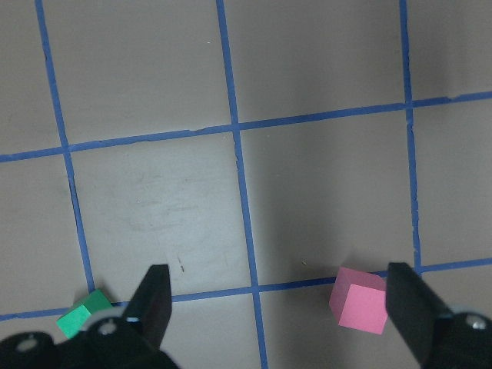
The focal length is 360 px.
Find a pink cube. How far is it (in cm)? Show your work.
Pixel: (359, 291)
Endpoints: (354, 328), (366, 273)
Size in pixels = sqrt((366 - 354)^2 + (328 - 273)^2) = 56 px
Real size: about 7.6 cm
Depth = focal length * real size / size in pixels = 360 * 7.6 / 56 = 48.9 cm
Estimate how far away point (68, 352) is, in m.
0.097
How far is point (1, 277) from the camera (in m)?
0.523
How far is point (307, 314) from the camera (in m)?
0.531
